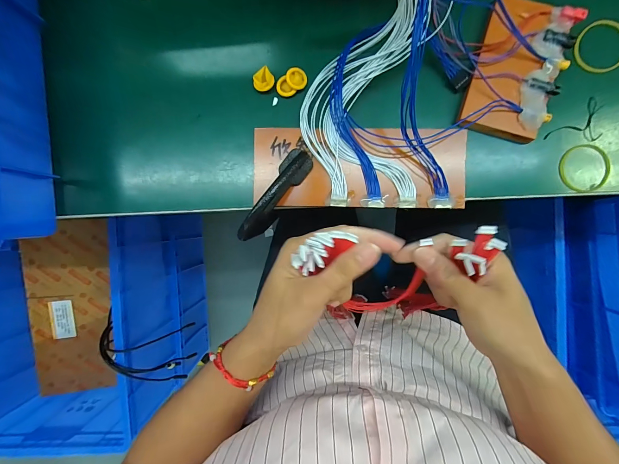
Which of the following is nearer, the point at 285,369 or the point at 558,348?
the point at 285,369

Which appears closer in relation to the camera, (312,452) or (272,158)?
(312,452)

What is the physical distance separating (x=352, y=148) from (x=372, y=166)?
0.025 meters

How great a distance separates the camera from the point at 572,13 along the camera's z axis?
25.3cm

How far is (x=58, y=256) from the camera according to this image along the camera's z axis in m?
0.705

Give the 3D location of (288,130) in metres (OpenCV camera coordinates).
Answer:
(-0.020, -0.096, 0.272)

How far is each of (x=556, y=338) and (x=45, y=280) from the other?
114.8 centimetres

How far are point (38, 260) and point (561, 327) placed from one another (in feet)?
3.799

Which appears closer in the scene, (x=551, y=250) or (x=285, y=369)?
(x=285, y=369)

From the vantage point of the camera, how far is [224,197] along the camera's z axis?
0.290m

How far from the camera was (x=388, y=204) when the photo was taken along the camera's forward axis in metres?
0.269

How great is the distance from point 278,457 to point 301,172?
8.92 inches

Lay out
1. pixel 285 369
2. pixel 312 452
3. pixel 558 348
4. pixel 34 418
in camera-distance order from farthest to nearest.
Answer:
pixel 34 418 → pixel 558 348 → pixel 285 369 → pixel 312 452

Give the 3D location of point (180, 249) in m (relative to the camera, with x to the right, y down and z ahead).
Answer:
(-0.369, 0.050, 0.825)

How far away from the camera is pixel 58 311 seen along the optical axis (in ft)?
2.355

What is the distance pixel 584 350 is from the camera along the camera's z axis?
60.0 centimetres

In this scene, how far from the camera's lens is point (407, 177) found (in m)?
0.267

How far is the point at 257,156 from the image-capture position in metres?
0.275

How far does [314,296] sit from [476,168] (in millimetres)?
203

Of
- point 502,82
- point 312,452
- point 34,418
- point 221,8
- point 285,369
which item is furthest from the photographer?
point 34,418

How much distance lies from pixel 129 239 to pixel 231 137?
49.4 centimetres

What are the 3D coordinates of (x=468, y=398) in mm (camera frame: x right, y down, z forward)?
(175, 183, 315)

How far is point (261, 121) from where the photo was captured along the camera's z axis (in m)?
0.282
